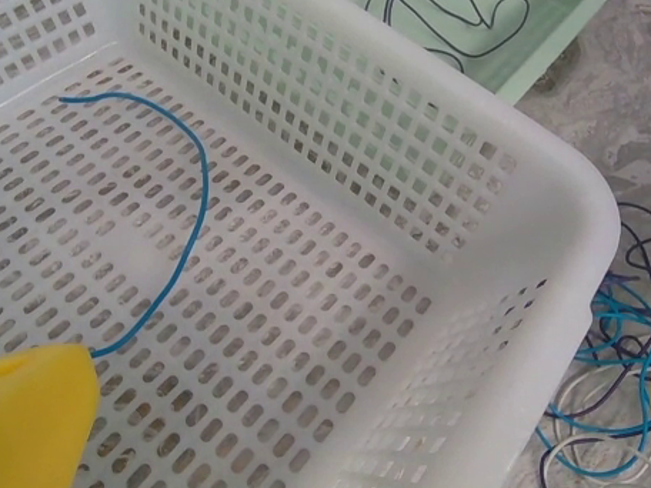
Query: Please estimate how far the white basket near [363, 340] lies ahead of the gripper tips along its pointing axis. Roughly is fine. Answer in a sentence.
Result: The approach depth from the fingertips to the white basket is about 14 cm.
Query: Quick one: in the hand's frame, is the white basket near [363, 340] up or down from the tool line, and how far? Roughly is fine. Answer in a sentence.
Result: The gripper's vertical error to the white basket near [363, 340], expressed in its own frame, is 13 cm down.
